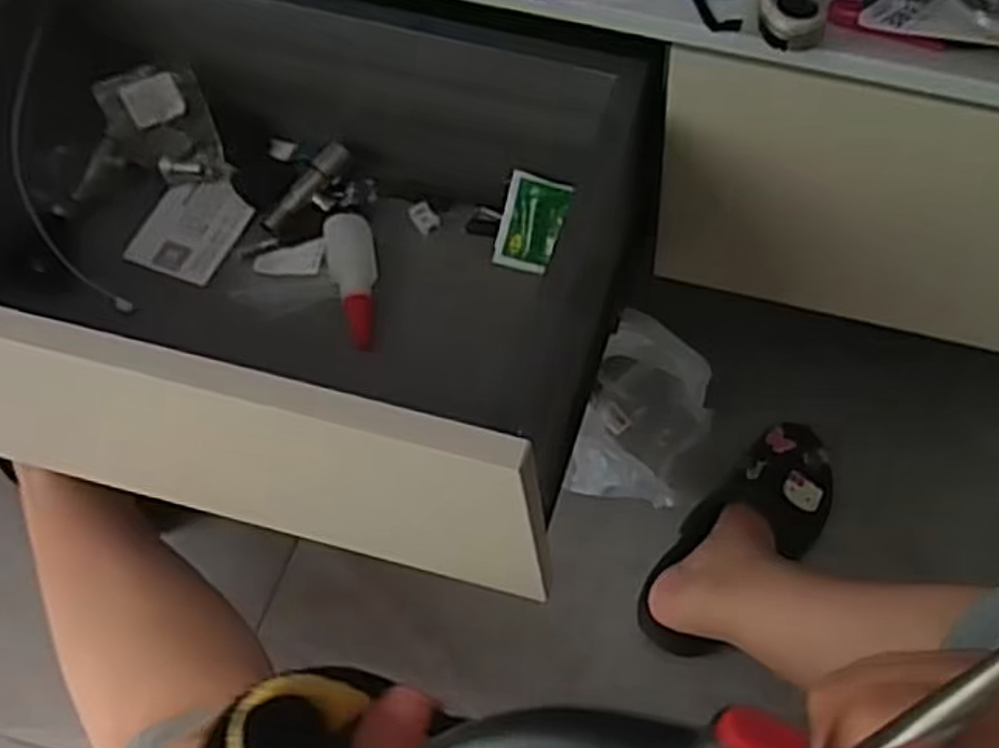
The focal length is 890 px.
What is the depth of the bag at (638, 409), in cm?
87.3
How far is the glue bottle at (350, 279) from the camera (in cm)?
65.9
